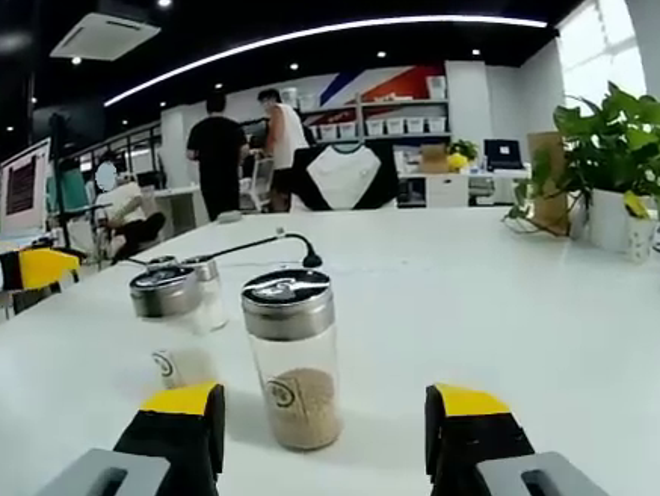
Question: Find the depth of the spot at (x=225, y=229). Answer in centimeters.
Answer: Around 100.1 centimeters.

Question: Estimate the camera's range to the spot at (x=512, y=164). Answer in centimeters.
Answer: Somewhere near 266.5 centimeters.

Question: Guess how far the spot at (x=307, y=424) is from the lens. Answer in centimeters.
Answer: About 18.3 centimeters from the camera.

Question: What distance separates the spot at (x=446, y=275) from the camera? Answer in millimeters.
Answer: Its depth is about 479 millimeters.

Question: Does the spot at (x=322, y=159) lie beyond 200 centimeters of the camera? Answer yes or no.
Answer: No.

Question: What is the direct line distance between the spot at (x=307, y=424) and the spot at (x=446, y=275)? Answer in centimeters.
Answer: It's about 36.3 centimeters.

